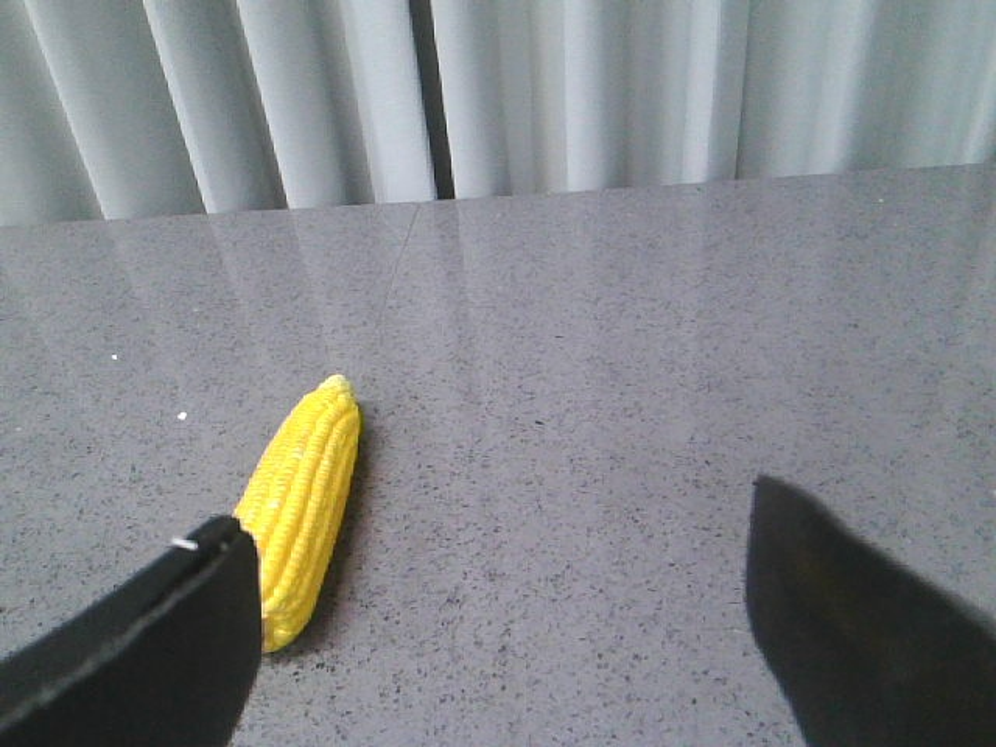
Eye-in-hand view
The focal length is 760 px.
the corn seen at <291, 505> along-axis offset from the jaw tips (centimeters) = 21
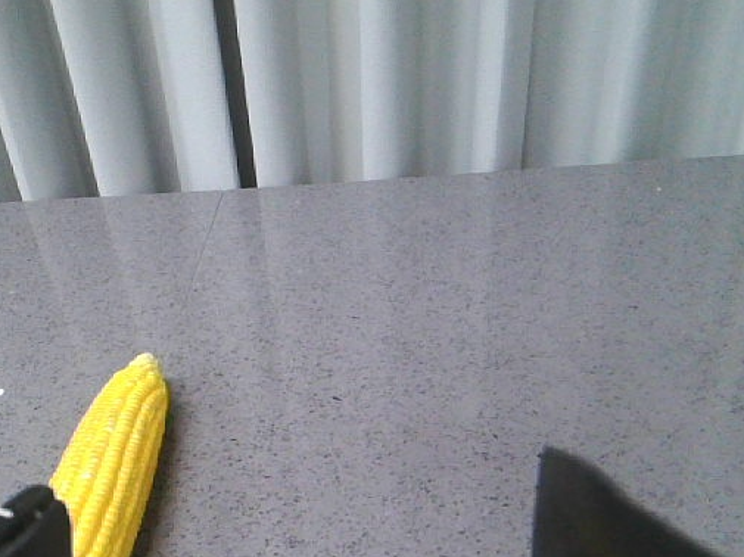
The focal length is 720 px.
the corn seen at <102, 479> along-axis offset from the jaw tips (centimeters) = 21
